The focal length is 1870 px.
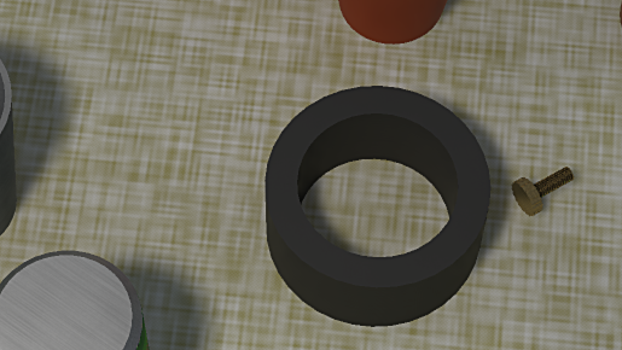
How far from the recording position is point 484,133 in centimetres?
95.3

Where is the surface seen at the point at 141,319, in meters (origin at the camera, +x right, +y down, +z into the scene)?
(-0.071, 0.060, 0.778)

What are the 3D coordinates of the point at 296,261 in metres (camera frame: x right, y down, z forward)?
(-0.007, 0.040, 0.876)

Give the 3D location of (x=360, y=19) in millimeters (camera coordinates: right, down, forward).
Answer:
(25, -79, 960)

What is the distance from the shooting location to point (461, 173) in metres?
0.889

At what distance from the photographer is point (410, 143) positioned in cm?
92.1

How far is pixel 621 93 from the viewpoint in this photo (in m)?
0.964

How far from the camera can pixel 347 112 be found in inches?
35.56

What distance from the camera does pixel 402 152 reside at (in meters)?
0.934

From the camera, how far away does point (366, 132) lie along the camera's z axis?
3.017 feet

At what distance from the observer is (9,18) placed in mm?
982

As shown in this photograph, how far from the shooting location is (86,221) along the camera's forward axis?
36.57 inches
